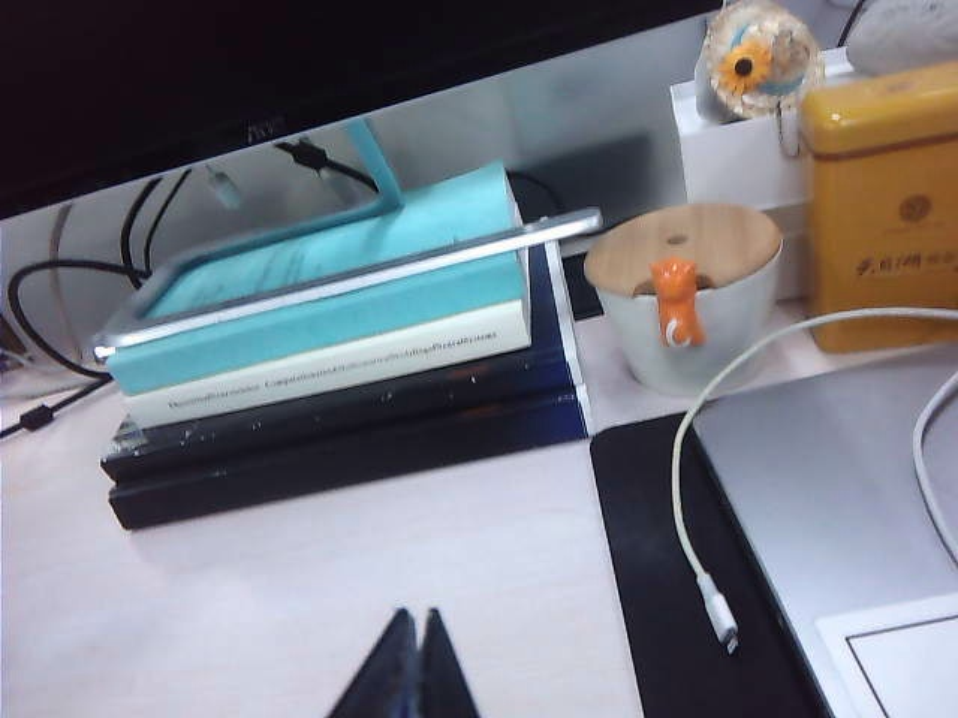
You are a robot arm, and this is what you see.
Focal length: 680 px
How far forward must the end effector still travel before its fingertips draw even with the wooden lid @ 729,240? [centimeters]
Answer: 28.6 cm
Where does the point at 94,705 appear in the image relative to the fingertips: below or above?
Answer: below
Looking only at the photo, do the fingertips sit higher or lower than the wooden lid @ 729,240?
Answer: lower
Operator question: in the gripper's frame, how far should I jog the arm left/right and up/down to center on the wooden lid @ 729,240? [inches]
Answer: 5.2 in right / 2.2 in down
